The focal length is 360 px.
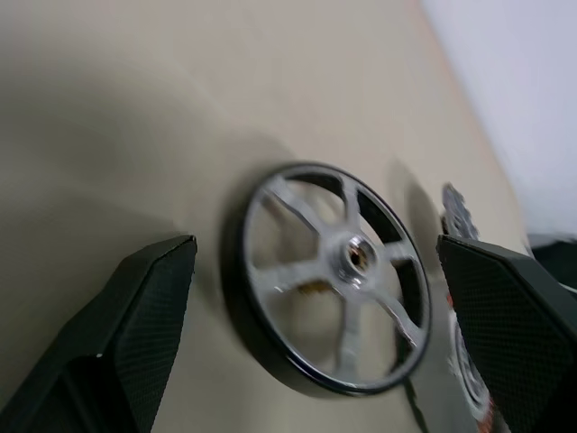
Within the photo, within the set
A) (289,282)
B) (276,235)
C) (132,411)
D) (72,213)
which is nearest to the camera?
(132,411)

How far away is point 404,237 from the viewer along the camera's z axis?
0.15m

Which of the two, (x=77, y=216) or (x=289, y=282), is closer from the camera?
(x=77, y=216)

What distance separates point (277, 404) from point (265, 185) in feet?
0.23

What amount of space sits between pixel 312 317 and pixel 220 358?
0.04 meters

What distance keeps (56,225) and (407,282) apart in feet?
0.40

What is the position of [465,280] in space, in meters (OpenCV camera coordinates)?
(0.044, 0.016, 0.087)

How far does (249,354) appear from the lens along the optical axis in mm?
107

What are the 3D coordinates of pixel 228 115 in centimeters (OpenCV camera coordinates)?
(-2.3, -4.0, 14.0)

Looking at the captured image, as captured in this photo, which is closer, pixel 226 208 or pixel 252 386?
pixel 252 386

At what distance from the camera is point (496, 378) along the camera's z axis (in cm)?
7.3

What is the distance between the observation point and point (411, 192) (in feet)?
0.88

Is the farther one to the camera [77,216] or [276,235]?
[276,235]

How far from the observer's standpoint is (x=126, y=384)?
59 mm

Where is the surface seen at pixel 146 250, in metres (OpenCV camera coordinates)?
(-0.031, 0.007, 0.079)

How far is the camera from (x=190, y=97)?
128 millimetres

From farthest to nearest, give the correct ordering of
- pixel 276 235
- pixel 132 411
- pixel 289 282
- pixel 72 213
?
pixel 276 235
pixel 289 282
pixel 72 213
pixel 132 411

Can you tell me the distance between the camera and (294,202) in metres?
0.13

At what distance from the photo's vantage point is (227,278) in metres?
0.11

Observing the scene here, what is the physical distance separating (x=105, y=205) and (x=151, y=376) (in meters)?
0.05

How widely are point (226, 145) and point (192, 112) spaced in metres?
0.02

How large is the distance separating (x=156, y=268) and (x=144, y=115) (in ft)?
0.20

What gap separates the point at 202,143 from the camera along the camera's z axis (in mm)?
125
